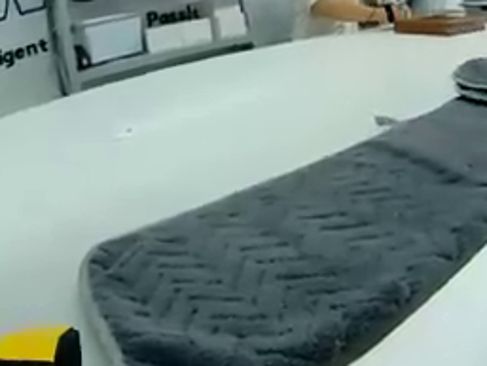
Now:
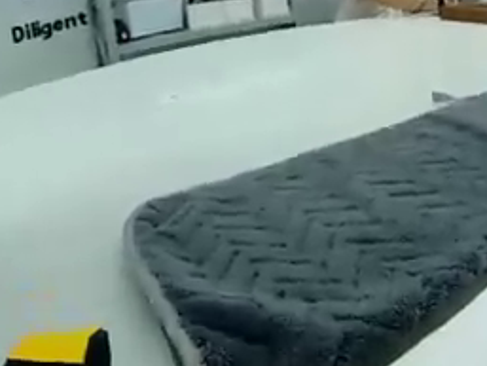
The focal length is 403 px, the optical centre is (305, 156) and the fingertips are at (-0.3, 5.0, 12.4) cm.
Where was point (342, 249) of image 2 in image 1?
[270, 285]
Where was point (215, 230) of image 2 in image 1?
[159, 270]
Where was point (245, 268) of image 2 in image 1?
[185, 305]
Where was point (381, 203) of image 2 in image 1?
[312, 238]
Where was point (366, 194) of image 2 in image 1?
[298, 229]
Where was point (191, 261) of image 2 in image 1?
[137, 300]
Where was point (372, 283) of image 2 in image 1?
[295, 317]
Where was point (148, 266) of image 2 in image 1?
[99, 308]
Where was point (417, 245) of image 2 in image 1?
[340, 279]
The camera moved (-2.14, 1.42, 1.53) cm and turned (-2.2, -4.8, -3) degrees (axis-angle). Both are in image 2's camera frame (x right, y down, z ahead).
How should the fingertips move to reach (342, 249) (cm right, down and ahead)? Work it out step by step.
In image 1: (270, 285)
Lens distortion: small
Corrected for the turn = (270, 285) rotated by (2.2, 4.8, 3) degrees = (298, 267)
Parallax in x = 298 - 342 = -44 px
Pixels from centre = 298 - 305 = -7 px
Depth = (focal length · move right - pixels from centre · move ahead) / parallax = (403 · (-2.14) - (-7) · 1.53) / (-44) = (-862.42 - (-10.71)) / (-44) = -851.71 / (-44) = 19.4 cm
Right of the camera = (x - centre x) · depth / focal length = (342 - 305) · 19.4 / 403 = 1.8 cm
Down from the camera = (y - centre y) · depth / focal length = (249 - 156) · 19.4 / 403 = 4.5 cm
From the fingertips = (right, down, depth) - fingertips = (1.8, 4.5, 19.4) - (-0.3, 5.0, 12.4) = (2.1, -0.5, 7.0) cm
Between the fingers? no
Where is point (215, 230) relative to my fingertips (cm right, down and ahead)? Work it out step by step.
In image 1: (159, 270)
Lens distortion: too large to triangulate
Depth ≈ 21.1 cm
Right of the camera ≈ -4.9 cm
Down from the camera ≈ 4.0 cm
From the fingertips = (right, down, depth) - fingertips = (-4.9, 4.0, 21.1) - (-0.3, 5.0, 12.4) = (-4.6, -1.0, 8.7) cm
Between the fingers? no
